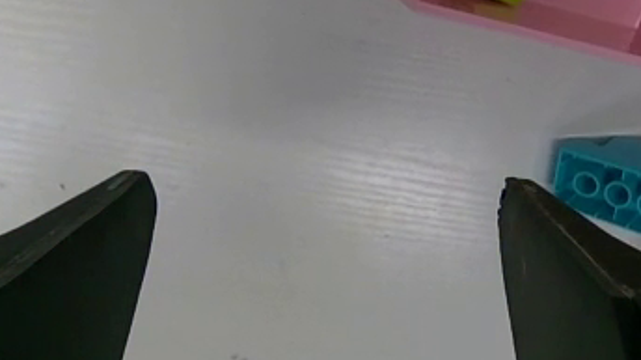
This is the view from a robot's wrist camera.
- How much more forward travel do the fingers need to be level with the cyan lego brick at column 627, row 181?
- 116 millimeters
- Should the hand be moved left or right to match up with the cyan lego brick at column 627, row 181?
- right
